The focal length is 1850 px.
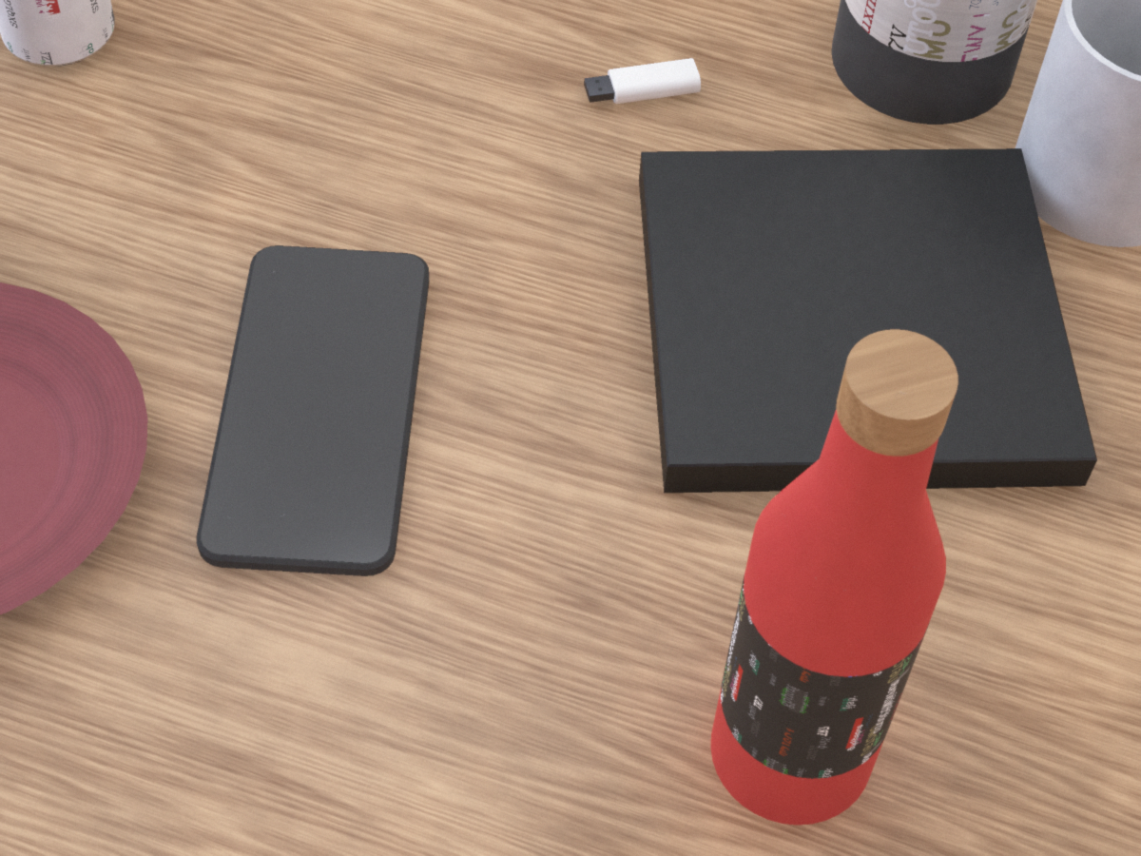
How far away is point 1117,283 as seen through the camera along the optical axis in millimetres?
816

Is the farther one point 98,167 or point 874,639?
point 98,167

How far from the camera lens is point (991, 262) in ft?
2.61

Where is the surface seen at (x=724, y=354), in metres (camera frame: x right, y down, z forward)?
(0.063, -0.030, 0.762)

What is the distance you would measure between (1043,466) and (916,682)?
0.351 feet

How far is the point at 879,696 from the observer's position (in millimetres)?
591

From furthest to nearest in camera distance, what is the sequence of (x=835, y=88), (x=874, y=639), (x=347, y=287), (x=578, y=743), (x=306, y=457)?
(x=835, y=88)
(x=347, y=287)
(x=306, y=457)
(x=578, y=743)
(x=874, y=639)

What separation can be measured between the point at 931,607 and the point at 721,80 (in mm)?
391

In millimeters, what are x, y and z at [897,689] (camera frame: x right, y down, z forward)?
(105, 84, 598)

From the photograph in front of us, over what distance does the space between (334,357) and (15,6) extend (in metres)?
0.23

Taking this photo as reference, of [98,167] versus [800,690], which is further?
[98,167]

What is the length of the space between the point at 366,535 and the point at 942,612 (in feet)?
0.74

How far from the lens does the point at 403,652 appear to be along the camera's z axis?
70.1 centimetres

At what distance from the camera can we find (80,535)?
710mm

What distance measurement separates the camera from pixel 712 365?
2.487 ft

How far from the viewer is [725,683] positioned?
63.6 cm

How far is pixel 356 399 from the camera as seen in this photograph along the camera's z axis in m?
0.76

